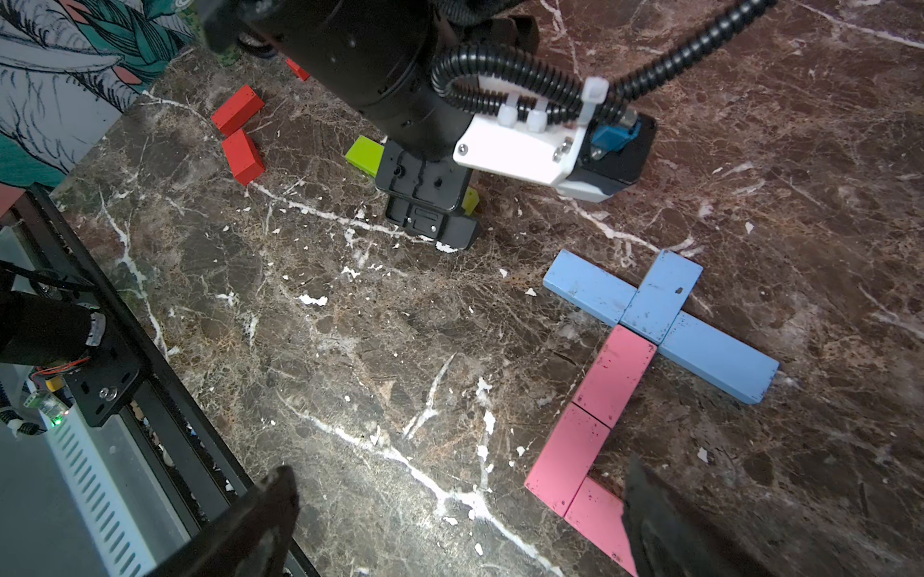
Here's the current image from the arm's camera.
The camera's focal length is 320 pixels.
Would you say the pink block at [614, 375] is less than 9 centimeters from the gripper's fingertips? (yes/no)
No.
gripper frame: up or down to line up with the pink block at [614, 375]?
Down.
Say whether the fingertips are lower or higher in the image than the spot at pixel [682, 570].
Higher.
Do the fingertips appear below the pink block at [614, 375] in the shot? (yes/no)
Yes.
